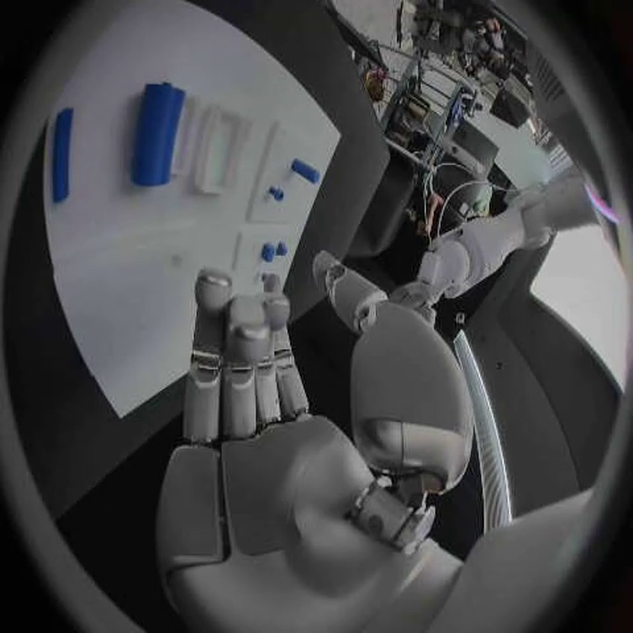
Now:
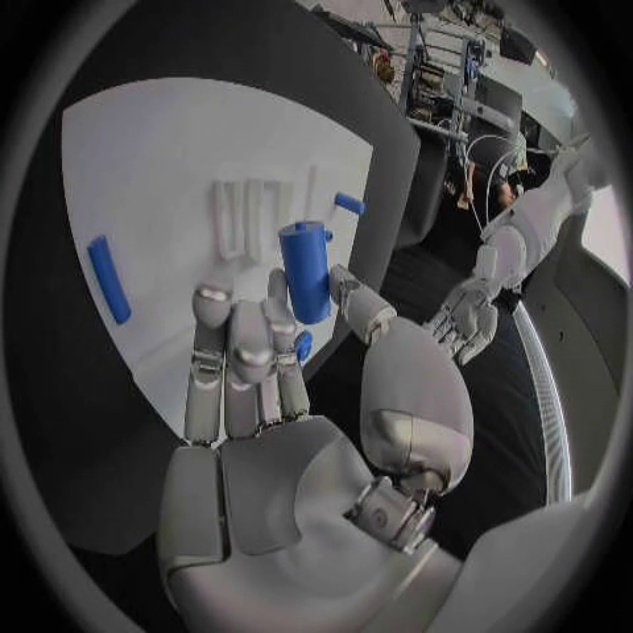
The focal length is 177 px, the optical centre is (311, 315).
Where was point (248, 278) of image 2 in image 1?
[189, 205]
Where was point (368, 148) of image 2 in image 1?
[336, 134]
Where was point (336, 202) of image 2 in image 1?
[293, 167]
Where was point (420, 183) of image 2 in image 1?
[383, 201]
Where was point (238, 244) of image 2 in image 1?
[185, 164]
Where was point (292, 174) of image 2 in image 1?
[254, 119]
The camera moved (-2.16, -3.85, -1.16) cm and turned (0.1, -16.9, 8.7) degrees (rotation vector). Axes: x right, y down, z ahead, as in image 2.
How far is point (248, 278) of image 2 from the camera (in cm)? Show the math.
Match in image 1: (189, 205)
Lens distortion: too large to triangulate
Depth ≈ 18.6 cm
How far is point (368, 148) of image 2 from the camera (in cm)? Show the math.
Match in image 1: (336, 134)
Lens distortion: too large to triangulate
Depth ≈ 24.3 cm
